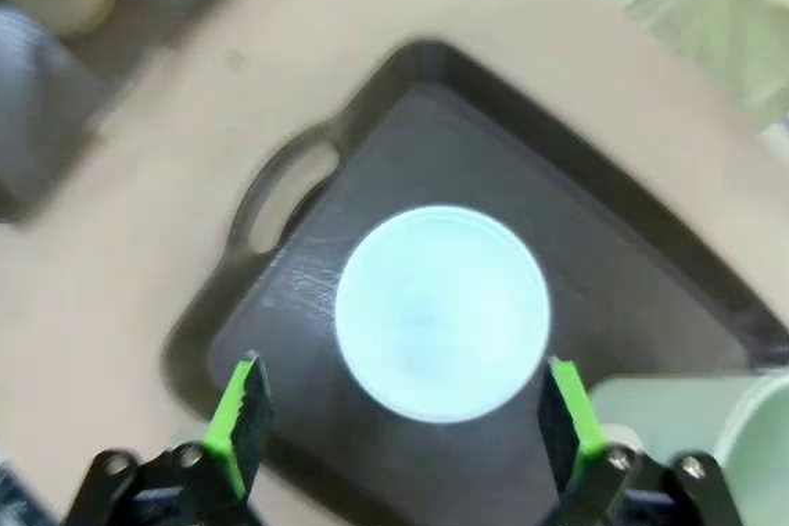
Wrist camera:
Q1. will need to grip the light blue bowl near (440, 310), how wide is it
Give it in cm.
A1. 11.6 cm

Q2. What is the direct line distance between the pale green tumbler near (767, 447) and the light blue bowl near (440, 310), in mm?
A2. 198 mm

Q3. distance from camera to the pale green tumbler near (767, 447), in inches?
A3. 7.7 in

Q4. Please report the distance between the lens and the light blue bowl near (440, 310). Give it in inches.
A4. 10.5 in

